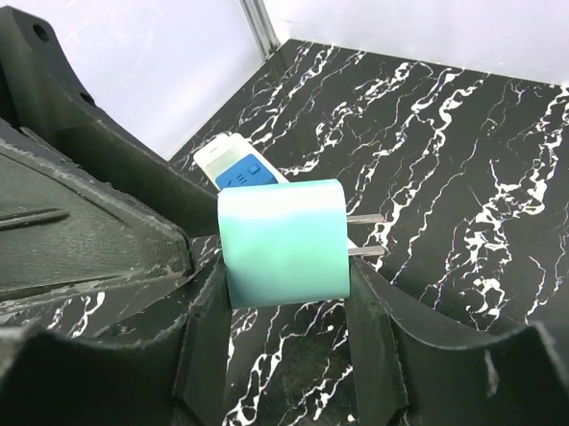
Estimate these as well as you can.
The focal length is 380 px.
- point column 185, row 370 depth (from camera): 7.8 cm
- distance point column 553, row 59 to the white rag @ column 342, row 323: white rag not visible
- camera range to the teal pronged cube: 12.3 cm
- spatial distance point column 24, row 148 to point column 497, row 38: 58.9 cm
